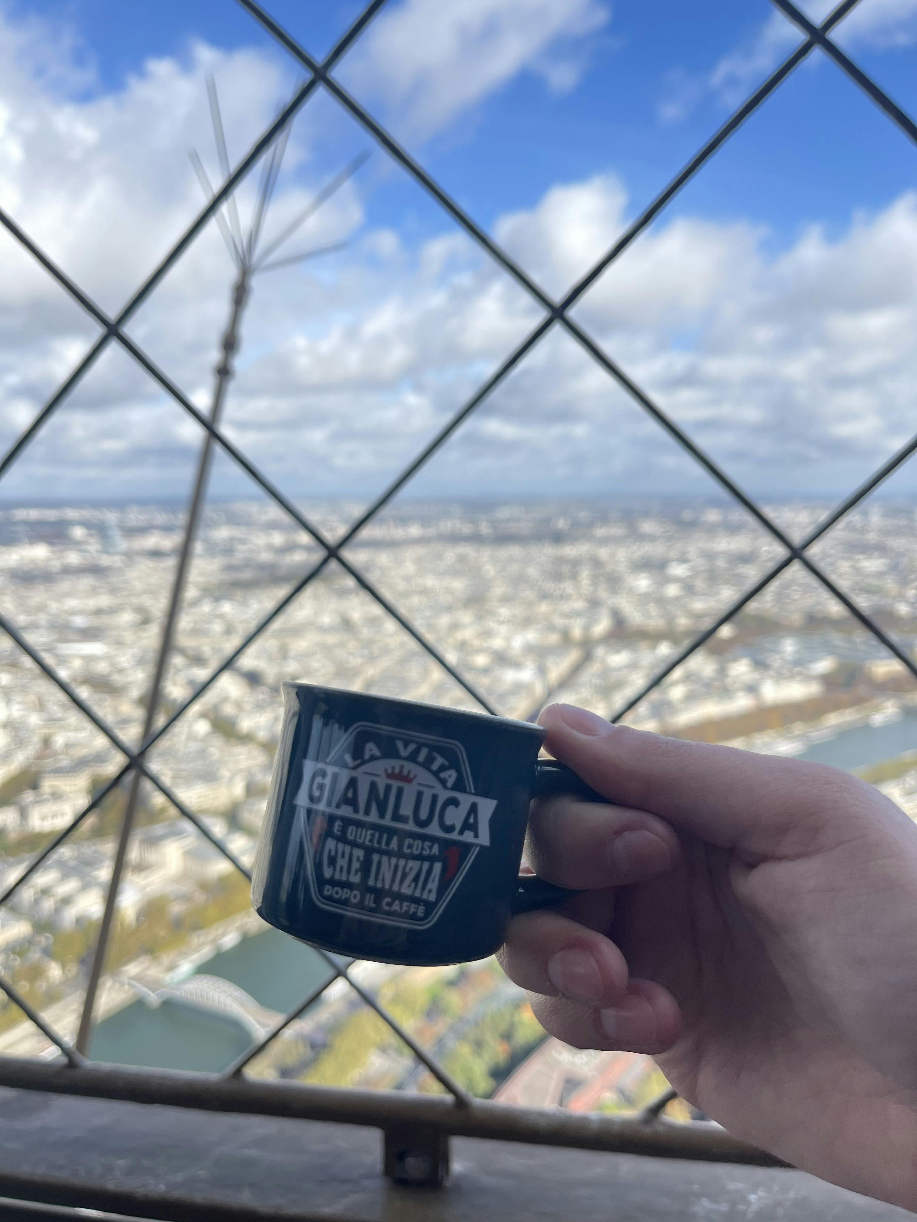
i need the depth for the ceramic mug
Answer:
232 millimeters
Is the breadth of the ceramic mug smaller than 97 millimeters? (yes/no)
Answer:
yes
In the real world, how wide is the mug handle?
Answer:
19 millimeters
What is the length of the mug handle at its widest or tallest, whichever is longer?
Answer:
37 millimeters
What's the distance from my viewpoint to the mug handle?
Answer:
264 millimeters
